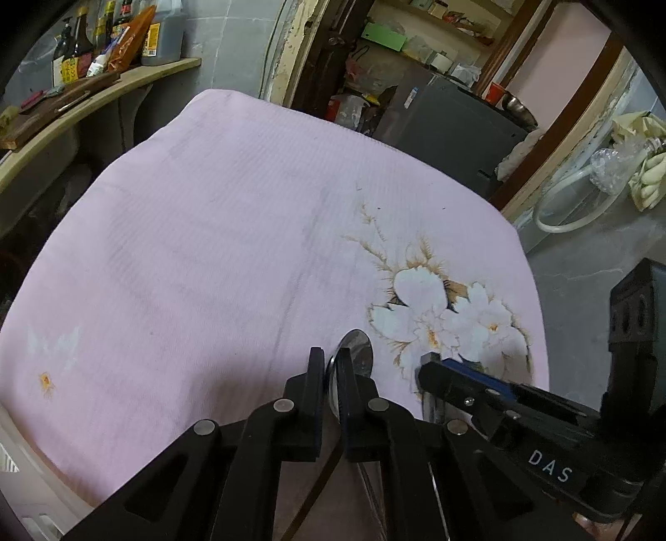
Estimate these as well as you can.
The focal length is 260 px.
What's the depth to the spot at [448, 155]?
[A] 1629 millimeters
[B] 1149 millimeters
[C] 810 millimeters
[C] 810 millimeters
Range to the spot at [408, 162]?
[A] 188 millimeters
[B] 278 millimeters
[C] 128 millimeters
[B] 278 millimeters
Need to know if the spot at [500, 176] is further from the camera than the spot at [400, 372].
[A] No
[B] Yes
[B] Yes
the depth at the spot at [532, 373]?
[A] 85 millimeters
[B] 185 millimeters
[B] 185 millimeters
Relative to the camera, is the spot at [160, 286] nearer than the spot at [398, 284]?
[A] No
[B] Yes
[B] Yes
